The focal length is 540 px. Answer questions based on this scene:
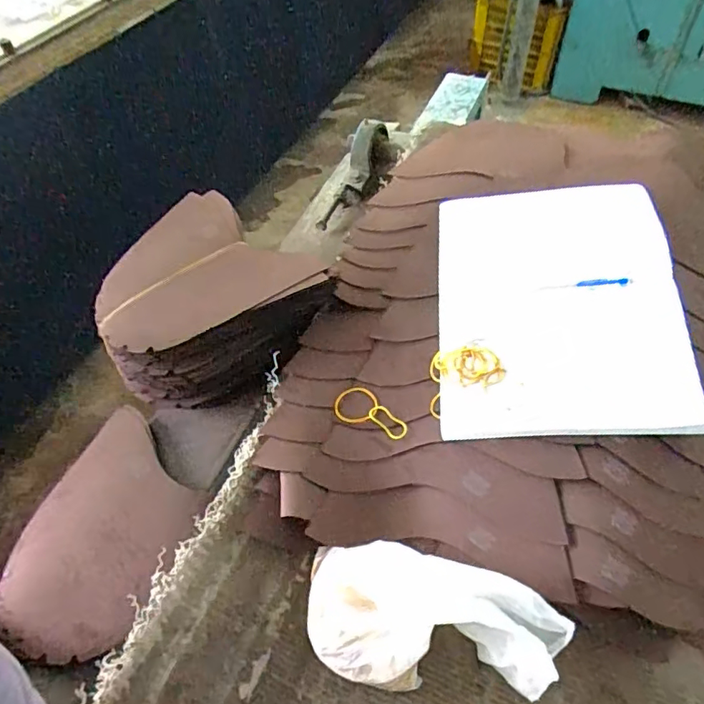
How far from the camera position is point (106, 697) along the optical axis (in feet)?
1.490

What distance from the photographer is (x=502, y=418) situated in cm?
54.1

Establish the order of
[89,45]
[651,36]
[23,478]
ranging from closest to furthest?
[89,45] → [23,478] → [651,36]

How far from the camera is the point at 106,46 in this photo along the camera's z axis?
1080mm

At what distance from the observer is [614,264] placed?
576mm

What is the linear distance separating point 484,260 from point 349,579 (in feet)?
1.264

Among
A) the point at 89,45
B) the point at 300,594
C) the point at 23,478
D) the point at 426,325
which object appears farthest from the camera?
the point at 23,478

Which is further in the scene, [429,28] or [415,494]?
[429,28]

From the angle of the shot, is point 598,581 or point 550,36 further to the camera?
point 550,36

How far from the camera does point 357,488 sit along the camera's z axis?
21.89 inches

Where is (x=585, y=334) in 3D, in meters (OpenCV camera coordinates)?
(0.247, -0.019, 0.556)

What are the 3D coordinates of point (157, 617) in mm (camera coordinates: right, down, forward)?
(-173, 238, 489)

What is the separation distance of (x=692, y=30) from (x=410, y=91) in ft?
3.652

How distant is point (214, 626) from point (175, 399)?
0.265 metres

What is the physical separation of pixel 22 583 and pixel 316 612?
322 millimetres

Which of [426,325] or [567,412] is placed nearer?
[567,412]

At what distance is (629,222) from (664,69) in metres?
2.016

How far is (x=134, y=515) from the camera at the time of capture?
606mm

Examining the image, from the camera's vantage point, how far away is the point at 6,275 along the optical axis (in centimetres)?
113.8

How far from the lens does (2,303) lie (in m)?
1.188

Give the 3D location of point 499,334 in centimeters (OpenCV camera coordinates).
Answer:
(16.2, -1.9, 58.0)

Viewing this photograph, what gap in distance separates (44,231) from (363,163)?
688 millimetres

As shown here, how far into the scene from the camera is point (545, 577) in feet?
1.605
